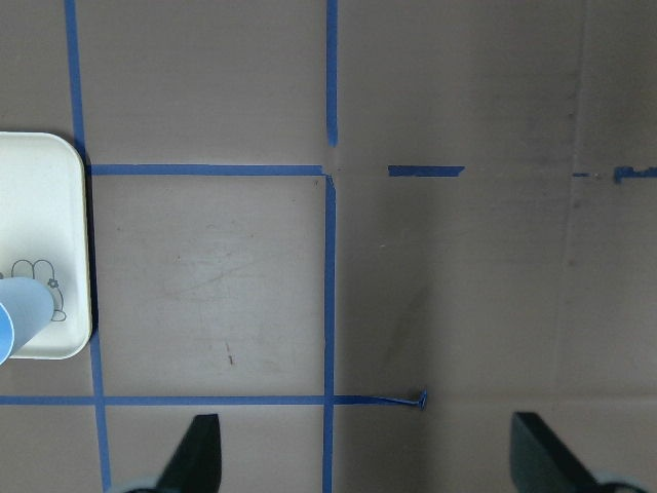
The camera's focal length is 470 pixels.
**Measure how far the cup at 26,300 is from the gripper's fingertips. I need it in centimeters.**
39.9

